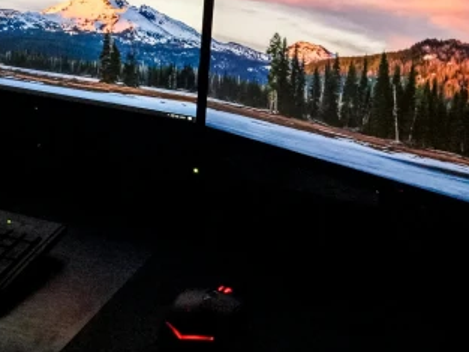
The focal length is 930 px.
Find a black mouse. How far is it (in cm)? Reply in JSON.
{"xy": [203, 321], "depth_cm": 91.0}
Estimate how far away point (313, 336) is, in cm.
96.8
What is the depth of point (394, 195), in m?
1.01
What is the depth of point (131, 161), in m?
1.28
